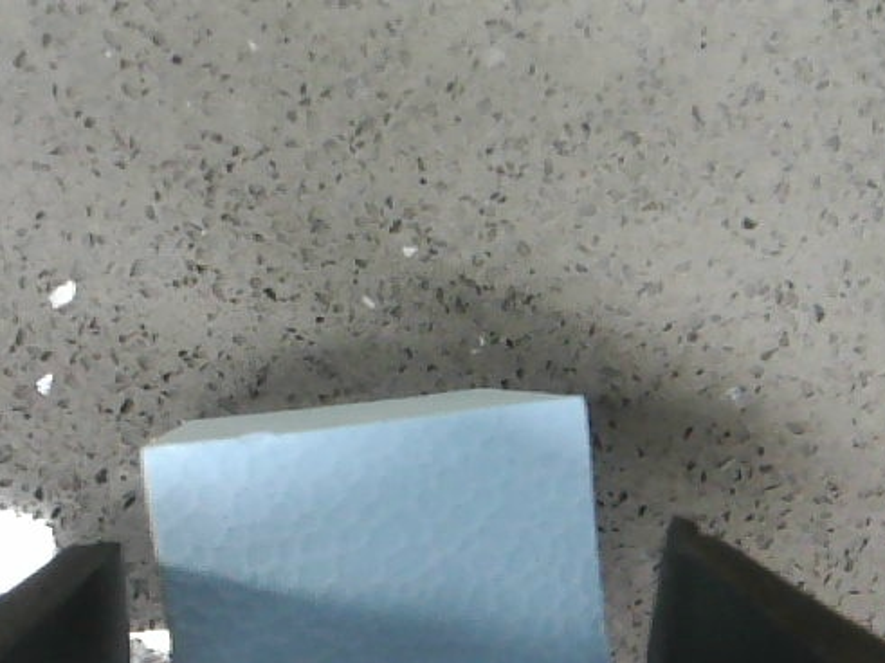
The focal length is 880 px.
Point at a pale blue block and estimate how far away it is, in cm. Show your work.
Location: (383, 593)
Endpoints: (174, 654), (600, 607)
Apparent size = √((600 - 174)² + (654 - 607)²) = 429 px
True size ≈ 5.7 cm
Depth = focal length · true size / apparent size = 880 · 5.7 / 429 = 11.7 cm
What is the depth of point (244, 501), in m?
0.116
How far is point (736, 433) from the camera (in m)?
0.188
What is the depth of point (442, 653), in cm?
11.9
